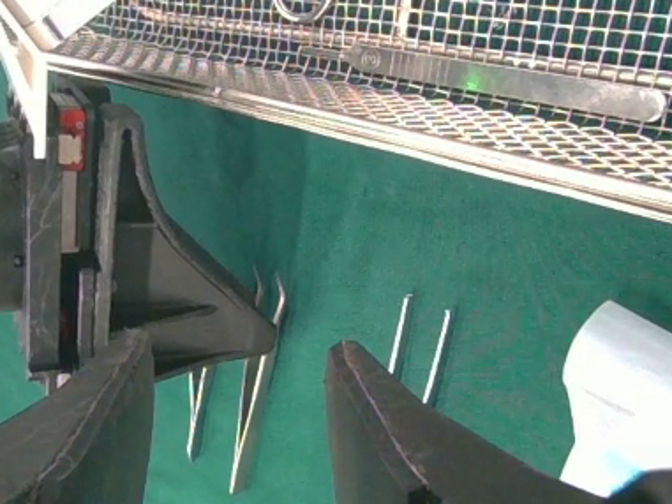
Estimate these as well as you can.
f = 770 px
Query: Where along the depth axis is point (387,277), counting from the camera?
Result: Depth: 0.286 metres.
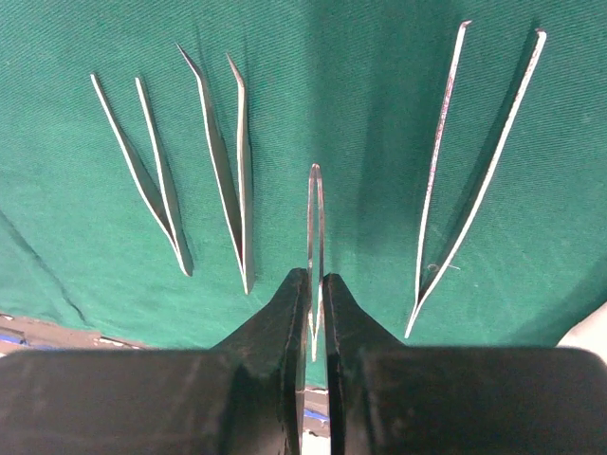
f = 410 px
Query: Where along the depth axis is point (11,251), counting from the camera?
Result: Depth: 0.244 metres.
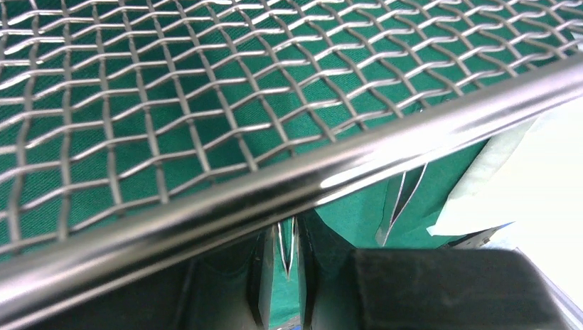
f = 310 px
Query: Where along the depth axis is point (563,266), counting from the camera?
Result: Depth: 0.555 metres.
